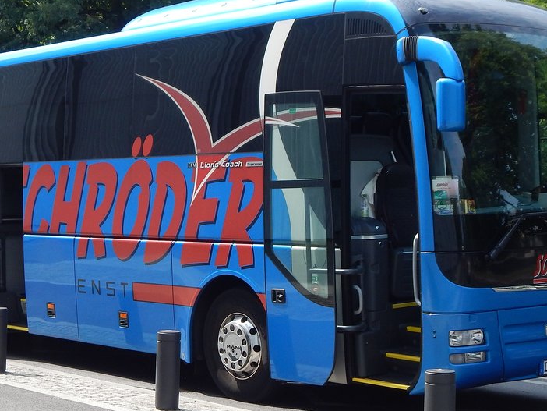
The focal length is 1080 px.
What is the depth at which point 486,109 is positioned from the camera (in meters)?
8.63

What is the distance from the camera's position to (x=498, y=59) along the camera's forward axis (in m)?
8.81

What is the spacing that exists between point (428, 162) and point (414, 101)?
50 cm

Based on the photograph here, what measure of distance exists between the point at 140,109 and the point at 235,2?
1.56 m

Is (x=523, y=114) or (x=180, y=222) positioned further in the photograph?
(x=180, y=222)

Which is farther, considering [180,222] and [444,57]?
[180,222]

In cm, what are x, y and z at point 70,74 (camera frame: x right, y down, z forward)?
(-234, -151, 1237)

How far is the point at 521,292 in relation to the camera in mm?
8571

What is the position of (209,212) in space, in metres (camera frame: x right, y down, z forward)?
(-0.61, 0.07, 10.35)

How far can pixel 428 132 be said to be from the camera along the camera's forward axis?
8416 millimetres

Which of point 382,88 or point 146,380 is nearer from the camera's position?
point 382,88

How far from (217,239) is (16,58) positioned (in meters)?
4.53

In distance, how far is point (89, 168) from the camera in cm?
1197

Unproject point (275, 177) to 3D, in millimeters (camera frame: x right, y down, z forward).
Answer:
(17, -248, 9548)

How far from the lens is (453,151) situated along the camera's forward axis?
27.6 ft

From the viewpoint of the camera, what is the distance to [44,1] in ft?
85.2

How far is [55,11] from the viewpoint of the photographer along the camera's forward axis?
25.8m

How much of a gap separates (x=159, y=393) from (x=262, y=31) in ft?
11.1

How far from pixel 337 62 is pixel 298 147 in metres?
0.80

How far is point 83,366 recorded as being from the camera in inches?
513

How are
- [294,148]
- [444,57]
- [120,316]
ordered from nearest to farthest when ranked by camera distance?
1. [444,57]
2. [294,148]
3. [120,316]

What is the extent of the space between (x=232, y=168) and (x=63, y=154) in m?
3.08

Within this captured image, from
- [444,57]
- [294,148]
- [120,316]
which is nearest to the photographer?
[444,57]
